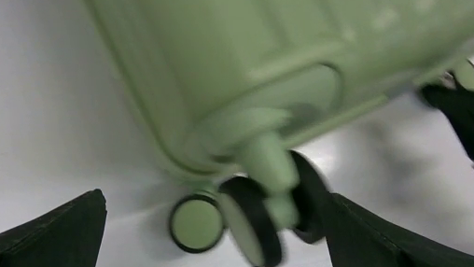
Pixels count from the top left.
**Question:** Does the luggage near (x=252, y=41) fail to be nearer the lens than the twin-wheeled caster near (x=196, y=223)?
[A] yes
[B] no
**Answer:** B

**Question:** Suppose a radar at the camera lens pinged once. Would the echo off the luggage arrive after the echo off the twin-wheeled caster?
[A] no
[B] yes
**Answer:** A

